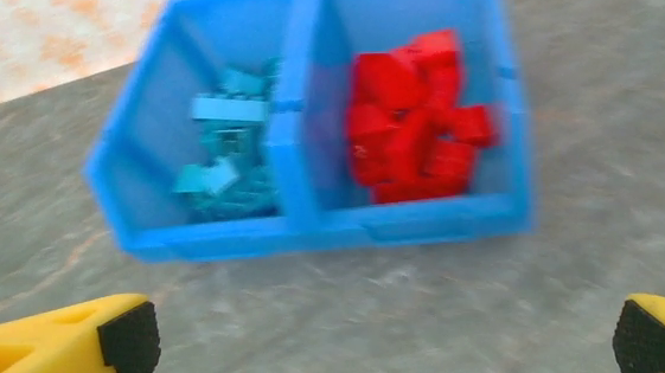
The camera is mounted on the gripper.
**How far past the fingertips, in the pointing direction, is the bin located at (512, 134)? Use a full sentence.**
Counting only the direction the gripper points, the bin is ahead of the jaw tips by 17.5 cm.

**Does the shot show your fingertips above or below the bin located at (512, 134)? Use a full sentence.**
The fingertips appear below the bin located at (512, 134) in the shot.

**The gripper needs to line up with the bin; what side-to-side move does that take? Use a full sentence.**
The side offset from the fingertips to the bin works out to 7.4 cm right.

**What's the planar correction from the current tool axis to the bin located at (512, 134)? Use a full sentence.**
The alignment correction needed for the bin located at (512, 134) in gripper coordinates is 7.4 cm right and 4.1 cm down.

